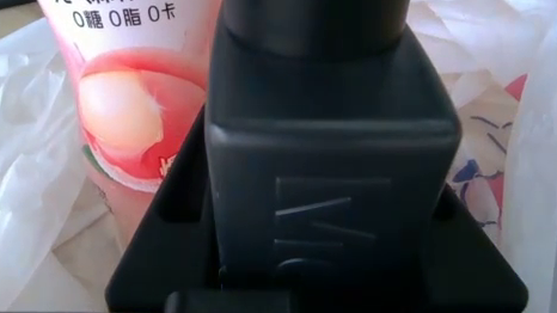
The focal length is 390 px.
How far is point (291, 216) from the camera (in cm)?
6.5
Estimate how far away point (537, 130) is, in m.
0.15
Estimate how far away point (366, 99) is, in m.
0.06
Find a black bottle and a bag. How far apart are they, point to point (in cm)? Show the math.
Black bottle: at (334, 126), depth ≈ 5.7 cm
Bag: at (549, 93), depth ≈ 15.4 cm
Gap in the image plane ≈ 10.5 cm
Depth gap = 15.4 − 5.7 = 9.7 cm
Distance = √(gap in the image plane² + depth gap²) = √(10.5² + 9.7²) = 14.3 cm
